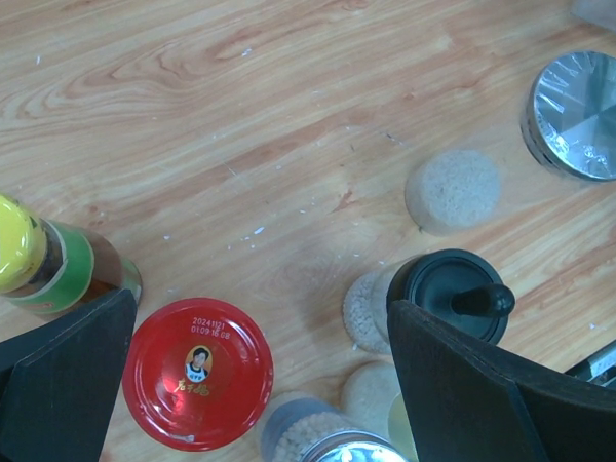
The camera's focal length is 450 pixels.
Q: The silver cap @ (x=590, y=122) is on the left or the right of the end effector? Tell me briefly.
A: Looks like right.
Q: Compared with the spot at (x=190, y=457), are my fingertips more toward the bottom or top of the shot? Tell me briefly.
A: The fingertips are closer to the top edge than the spot at (x=190, y=457).
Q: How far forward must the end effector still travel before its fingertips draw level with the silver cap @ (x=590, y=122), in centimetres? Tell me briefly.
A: Something like 10.7 cm.
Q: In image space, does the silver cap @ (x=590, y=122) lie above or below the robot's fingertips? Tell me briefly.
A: In the camera image, the silver cap @ (x=590, y=122) is above the robot's fingertips.
